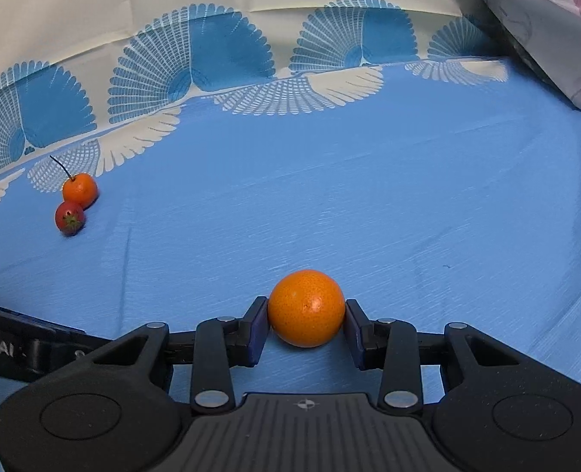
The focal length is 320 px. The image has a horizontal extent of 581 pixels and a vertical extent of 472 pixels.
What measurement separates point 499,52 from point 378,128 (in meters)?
0.526

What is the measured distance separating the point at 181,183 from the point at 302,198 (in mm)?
115

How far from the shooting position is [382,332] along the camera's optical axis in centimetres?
9.8

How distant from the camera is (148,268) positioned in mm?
204

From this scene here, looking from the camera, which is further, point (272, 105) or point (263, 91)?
point (263, 91)

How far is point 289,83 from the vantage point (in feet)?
1.386

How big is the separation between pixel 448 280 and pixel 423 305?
25mm

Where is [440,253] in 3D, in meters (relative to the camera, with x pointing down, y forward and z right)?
(0.011, 0.184, 0.092)

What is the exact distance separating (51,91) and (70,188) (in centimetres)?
24.9

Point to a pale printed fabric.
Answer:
(568, 28)

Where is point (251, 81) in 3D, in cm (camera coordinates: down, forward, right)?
(-23.6, 45.1, -6.2)

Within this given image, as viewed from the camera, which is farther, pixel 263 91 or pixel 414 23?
pixel 414 23

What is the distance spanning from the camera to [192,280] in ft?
0.630

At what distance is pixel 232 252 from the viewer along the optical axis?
20.6 centimetres

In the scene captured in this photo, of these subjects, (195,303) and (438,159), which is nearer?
(195,303)

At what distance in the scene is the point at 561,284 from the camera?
14.7 centimetres

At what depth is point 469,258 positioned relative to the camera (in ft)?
0.584

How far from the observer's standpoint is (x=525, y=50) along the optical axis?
421 mm
